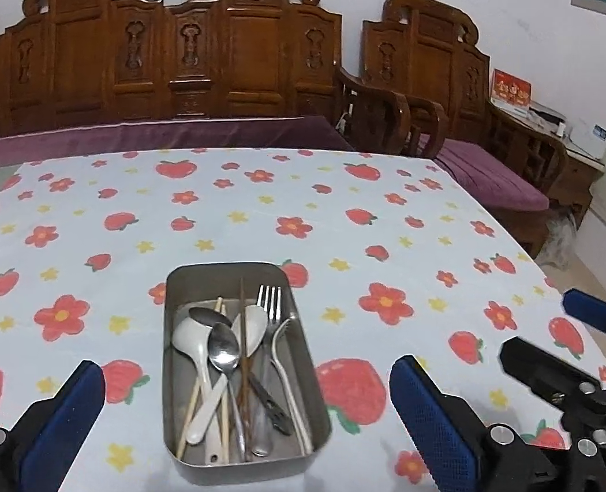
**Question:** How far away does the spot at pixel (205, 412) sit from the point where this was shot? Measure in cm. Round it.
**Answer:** around 27 centimetres

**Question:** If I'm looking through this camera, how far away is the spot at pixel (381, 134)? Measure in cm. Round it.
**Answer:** around 100 centimetres

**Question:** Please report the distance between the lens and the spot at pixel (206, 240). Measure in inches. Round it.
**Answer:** around 19 inches

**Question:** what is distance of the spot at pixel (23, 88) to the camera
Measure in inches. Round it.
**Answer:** around 39 inches

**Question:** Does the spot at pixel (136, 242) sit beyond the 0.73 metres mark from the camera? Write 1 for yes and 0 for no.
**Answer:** 0

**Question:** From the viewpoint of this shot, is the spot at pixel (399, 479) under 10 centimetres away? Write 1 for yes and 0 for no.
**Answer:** 0

